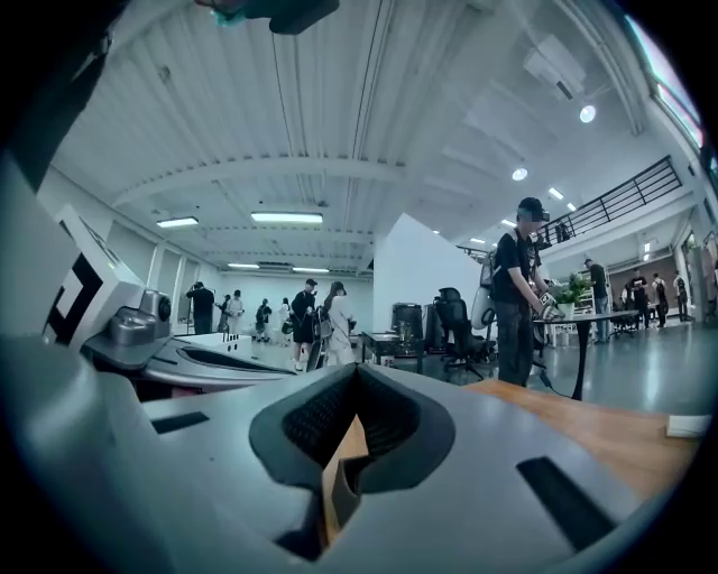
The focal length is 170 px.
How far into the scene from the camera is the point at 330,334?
6.596 ft

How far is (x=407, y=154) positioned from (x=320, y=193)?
54.22 inches

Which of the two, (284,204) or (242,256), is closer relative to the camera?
(284,204)

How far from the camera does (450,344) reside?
179.9 centimetres

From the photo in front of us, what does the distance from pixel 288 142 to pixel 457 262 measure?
4667 mm

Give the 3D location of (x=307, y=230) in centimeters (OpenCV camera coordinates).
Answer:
(-112.3, -113.2, 347.7)

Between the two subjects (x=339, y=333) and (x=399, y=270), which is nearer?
(x=339, y=333)

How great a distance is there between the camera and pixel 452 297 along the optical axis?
1786 millimetres

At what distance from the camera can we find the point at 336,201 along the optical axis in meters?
2.578

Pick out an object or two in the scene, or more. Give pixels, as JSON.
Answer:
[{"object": "white block", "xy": [686, 426]}]

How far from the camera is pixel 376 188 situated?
228.0 cm

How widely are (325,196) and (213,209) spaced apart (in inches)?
88.20

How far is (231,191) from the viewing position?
82.73 inches

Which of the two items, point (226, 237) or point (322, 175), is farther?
point (226, 237)

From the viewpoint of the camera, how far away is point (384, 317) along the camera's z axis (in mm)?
3220

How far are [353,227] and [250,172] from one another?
2.148 m

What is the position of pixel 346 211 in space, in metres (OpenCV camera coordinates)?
(-0.243, -1.262, 2.844)

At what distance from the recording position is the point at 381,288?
10.928 ft
